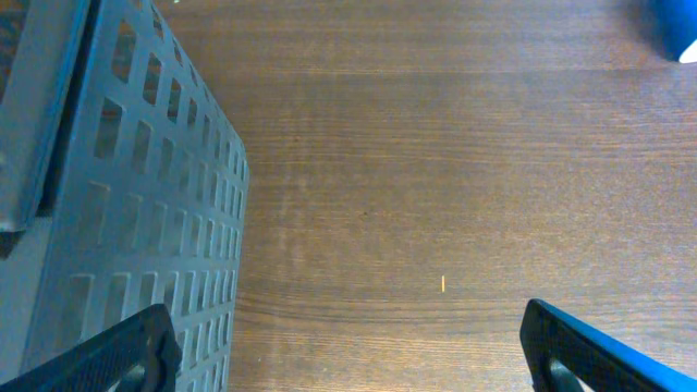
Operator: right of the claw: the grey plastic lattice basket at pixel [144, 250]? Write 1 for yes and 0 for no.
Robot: 0
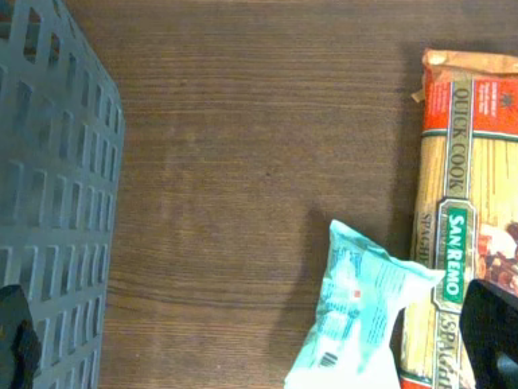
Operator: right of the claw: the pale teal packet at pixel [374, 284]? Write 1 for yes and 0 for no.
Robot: 1
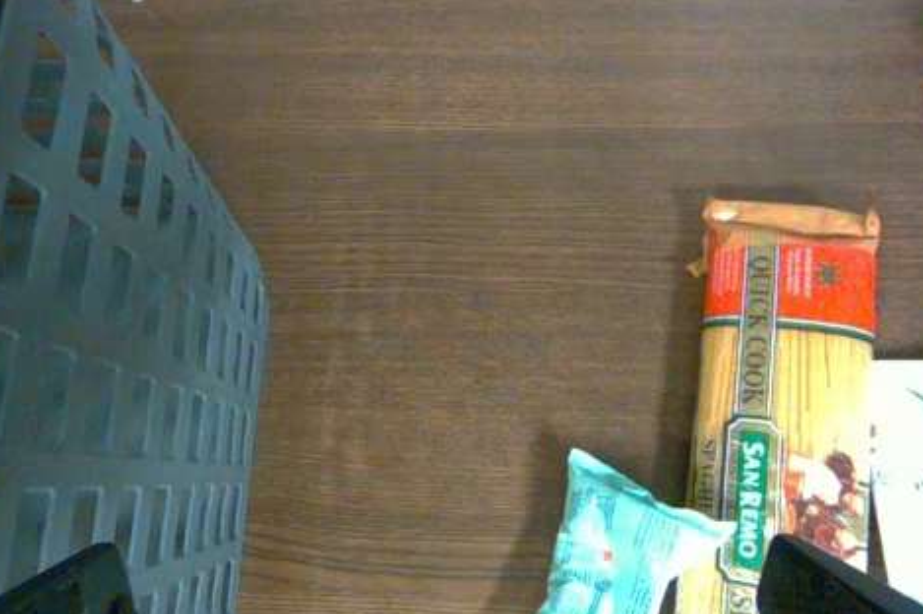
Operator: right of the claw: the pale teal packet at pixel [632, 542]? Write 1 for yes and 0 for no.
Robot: 1
